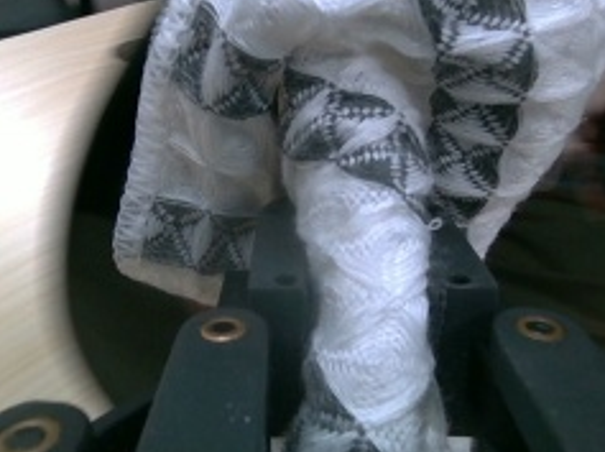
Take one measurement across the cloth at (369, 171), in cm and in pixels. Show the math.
Real span ≈ 7.0 cm
Edge pixels: (142, 95), (507, 218)
Span in pixels = √((507 - 142)² + (218 - 95)²) = 385 px
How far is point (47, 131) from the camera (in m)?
0.354
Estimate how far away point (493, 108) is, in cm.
8.6
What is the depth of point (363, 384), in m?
0.071
